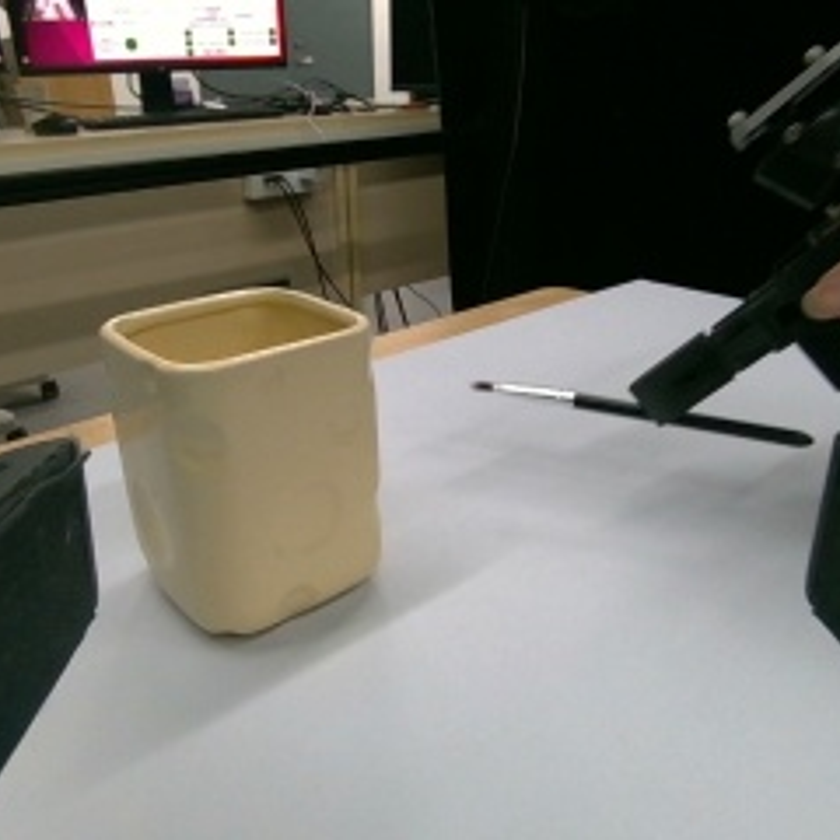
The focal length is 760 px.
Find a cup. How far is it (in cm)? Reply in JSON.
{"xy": [236, 365], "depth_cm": 23.4}
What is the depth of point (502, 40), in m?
1.483
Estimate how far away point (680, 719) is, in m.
0.235
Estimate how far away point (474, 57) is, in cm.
150.3
